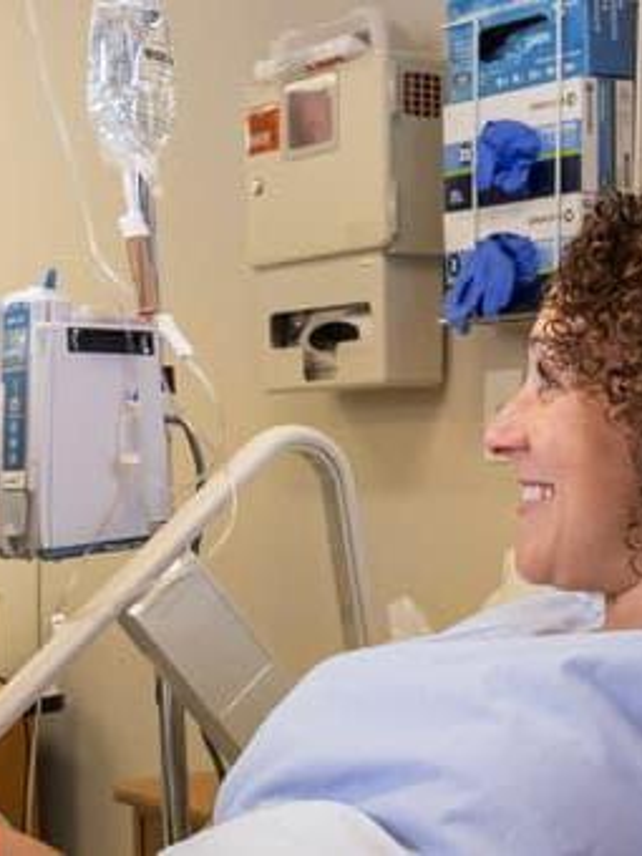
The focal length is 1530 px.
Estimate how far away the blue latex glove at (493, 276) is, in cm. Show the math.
Opposite edges: (447, 282), (542, 282)
Actual size ≈ 11.7 cm
Size in the image = 542 - 447 = 95 px
Depth = focal length · actual size / size in the image = 1530 · 11.7 / 95 = 188.4 cm
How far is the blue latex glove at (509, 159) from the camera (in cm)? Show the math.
Opposite edges: (509, 119), (509, 199)
Actual size ≈ 10.0 cm
Size in the image = 199 - 119 = 80 px
Depth = focal length · actual size / size in the image = 1530 · 10.0 / 80 = 191.2 cm
